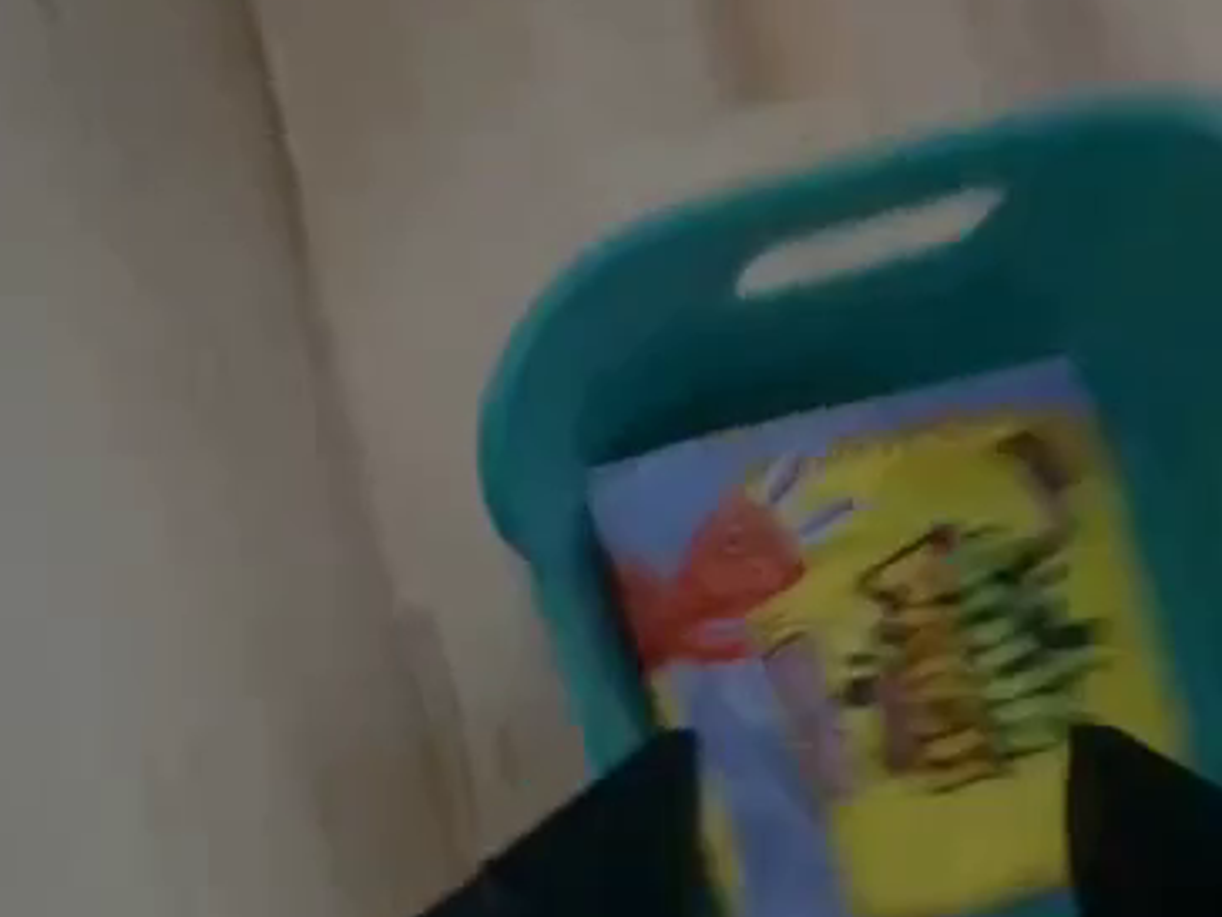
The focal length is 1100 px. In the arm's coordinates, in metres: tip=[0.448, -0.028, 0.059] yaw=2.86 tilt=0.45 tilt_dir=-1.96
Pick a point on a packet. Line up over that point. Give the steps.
Packet: pixel (898, 660)
Spot straight below the gripper: (817, 746)
Error right in the image ≈ 0.010 m
Error up in the image ≈ 0.011 m
Image right, in the arm's axes = (cos(yaw), sin(yaw)) = (cos(2.86), sin(2.86)) = (-0.961, 0.278)
Image up, in the arm's axes = (-sin(yaw), cos(yaw)) = (-0.278, -0.961)
Move = error right × image right + error up × image up = 0.010 × (-0.961, 0.278) + 0.011 × (-0.278, -0.961) = (-0.013, -0.008) m
New position = tip + move = (0.448, -0.028) + (-0.013, -0.008) = (0.435, -0.036) m
Distance to move = √((-0.013)² + (-0.008)²) = 0.015 m
Lined up already (within 0.02 m)? 0.015 < 0.02, so yes
